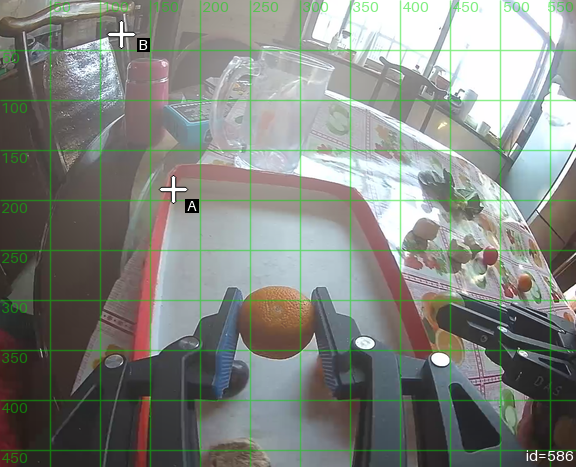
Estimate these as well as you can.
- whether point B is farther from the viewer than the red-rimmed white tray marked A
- Yep
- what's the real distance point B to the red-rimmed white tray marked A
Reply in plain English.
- I'd say 65.4 centimeters.
